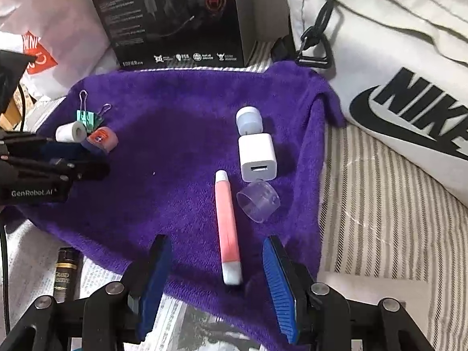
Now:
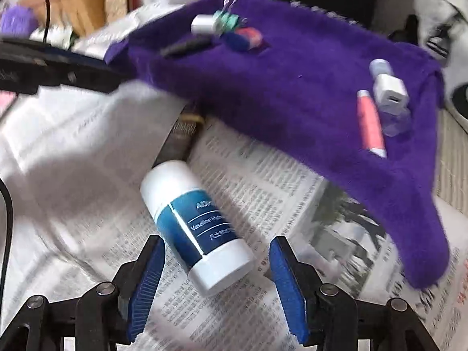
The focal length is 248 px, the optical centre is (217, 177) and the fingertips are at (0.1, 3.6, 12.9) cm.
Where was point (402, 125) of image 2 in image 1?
[277, 195]
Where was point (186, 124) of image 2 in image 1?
[63, 273]
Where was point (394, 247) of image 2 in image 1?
out of view
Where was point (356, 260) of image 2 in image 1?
out of view
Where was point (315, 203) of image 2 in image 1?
[177, 332]
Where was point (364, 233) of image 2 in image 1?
out of view
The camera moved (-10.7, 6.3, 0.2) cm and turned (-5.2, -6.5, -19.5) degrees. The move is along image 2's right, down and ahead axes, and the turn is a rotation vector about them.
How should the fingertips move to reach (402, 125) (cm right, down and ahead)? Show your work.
Match in image 1: (277, 195)
Lens distortion: too large to triangulate
Depth ≈ 17.3 cm
Right of the camera ≈ 16.6 cm
Down from the camera ≈ -4.7 cm
Offset = (right, down, depth) − fingertips = (16.6, -4.7, 17.3) − (0.1, 3.6, 12.9) = (16.5, -8.3, 4.4) cm
Between the fingers? no
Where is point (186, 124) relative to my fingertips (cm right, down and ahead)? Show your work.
Match in image 1: (63, 273)
Lens distortion: too large to triangulate
Depth ≈ 19.1 cm
Right of the camera = (x − centre x) × depth ÷ focal length = (186 − 217) × 19.1 ÷ 248 = -2.4 cm
Down from the camera = (y − centre y) × depth ÷ focal length = (124 − 177) × 19.1 ÷ 248 = -4.1 cm
Offset = (right, down, depth) − fingertips = (-2.4, -4.1, 19.1) − (0.1, 3.6, 12.9) = (-2.5, -7.7, 6.2) cm
Between the fingers? no
